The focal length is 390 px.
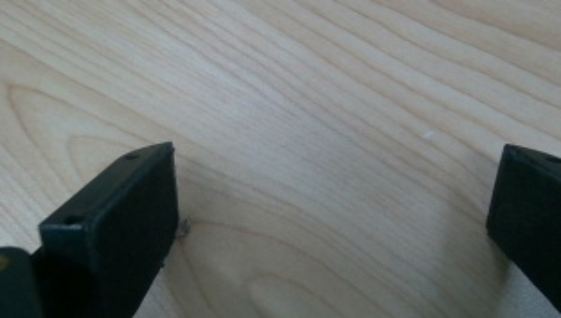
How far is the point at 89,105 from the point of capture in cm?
12.1

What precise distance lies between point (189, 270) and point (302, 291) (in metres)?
0.029

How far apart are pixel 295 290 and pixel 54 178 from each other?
73 millimetres

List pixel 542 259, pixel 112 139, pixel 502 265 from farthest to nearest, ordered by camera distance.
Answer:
pixel 112 139, pixel 502 265, pixel 542 259

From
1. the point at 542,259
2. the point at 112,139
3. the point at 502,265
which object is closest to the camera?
the point at 542,259

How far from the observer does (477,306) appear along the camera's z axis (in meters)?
0.092

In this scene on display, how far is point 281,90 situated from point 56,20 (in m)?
0.085

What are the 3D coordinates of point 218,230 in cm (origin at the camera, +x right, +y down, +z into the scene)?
(-1.6, 1.9, 10.3)

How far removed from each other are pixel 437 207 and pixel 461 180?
1.1 cm

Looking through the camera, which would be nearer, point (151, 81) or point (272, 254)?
point (272, 254)

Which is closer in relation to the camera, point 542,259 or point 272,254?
point 542,259

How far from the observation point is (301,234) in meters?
0.101

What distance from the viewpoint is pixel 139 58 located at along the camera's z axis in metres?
0.129

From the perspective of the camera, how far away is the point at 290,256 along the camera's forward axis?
0.099 meters

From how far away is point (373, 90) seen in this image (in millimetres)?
120

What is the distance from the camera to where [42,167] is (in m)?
0.112

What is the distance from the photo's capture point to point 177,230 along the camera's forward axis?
104 mm

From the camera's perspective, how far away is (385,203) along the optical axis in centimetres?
10.4

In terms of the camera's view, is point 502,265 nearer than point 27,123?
Yes

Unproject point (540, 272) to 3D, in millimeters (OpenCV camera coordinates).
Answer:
(49, 22, 73)

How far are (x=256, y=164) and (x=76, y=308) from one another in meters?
0.058

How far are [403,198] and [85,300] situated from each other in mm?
77

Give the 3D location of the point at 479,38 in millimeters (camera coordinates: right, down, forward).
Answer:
(67, -41, 127)
